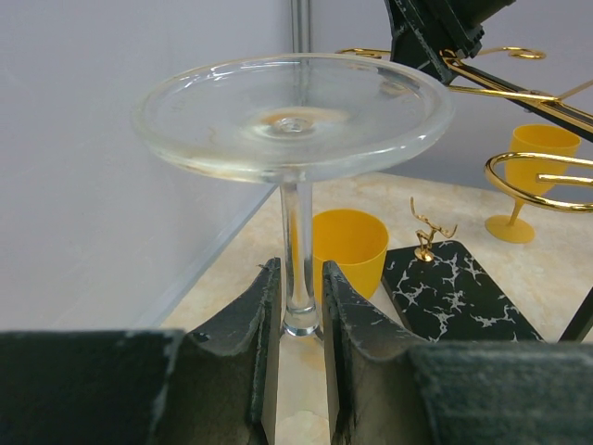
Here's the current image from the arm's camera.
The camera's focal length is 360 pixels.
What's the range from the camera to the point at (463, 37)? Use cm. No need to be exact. 33
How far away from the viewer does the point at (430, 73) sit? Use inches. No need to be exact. 13
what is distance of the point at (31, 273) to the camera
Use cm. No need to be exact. 33
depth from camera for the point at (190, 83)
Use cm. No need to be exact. 16
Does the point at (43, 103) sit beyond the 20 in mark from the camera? no
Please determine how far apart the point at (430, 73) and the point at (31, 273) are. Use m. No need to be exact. 0.42
